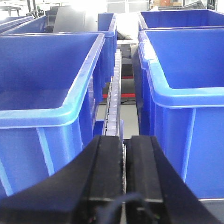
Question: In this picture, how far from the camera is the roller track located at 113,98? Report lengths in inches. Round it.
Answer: 26 in

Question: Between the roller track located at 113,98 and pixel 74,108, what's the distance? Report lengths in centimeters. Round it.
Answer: 42 cm

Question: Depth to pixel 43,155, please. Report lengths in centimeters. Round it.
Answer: 27 cm

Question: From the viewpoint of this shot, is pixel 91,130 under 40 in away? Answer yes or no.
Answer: Yes

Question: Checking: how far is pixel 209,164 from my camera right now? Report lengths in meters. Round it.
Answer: 0.30 m

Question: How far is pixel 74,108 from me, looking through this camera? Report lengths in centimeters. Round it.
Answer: 25 cm

